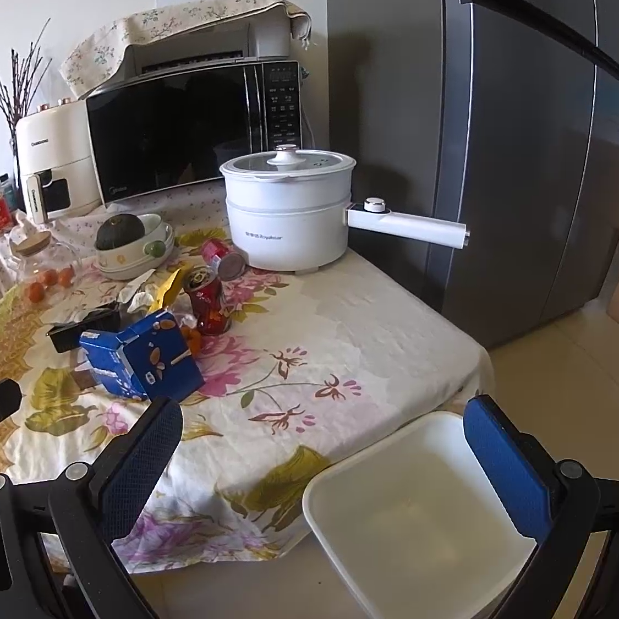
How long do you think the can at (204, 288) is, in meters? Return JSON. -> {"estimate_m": 0.094}
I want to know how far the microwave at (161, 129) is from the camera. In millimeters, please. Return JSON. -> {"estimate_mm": 548}
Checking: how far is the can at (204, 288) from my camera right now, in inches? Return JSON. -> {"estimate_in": 15.6}
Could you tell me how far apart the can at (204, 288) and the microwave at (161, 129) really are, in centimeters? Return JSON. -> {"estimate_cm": 39.4}
